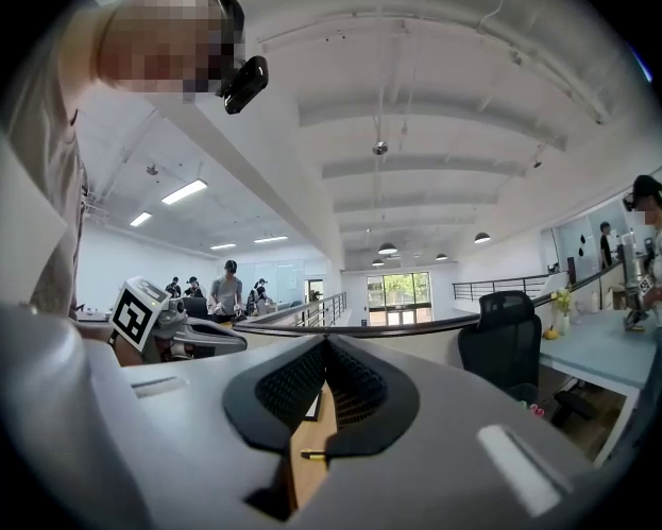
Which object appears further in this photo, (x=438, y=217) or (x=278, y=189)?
(x=438, y=217)

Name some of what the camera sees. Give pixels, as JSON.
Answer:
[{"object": "gold knife", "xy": [310, 455]}]

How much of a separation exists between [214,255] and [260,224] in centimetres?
282.5

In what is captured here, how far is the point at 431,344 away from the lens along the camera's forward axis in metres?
0.703

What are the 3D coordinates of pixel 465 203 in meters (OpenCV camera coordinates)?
(4.284, -1.936, 4.030)

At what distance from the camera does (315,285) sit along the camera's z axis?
584.9 centimetres

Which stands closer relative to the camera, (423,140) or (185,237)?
(423,140)

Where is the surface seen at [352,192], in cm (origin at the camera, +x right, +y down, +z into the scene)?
(58.6, -198.6, 416.7)

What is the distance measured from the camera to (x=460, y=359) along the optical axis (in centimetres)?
65.2

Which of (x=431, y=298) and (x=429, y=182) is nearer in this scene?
(x=429, y=182)

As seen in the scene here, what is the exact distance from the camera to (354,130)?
2.257m

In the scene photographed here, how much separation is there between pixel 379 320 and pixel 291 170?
621.7cm

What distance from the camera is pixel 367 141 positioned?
8.264 feet

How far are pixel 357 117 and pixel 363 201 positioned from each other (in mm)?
2911

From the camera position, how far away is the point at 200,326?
21.6 cm

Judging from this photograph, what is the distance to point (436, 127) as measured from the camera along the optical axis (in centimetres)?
200.7

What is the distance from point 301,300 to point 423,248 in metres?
5.557

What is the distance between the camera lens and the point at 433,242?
640.4cm
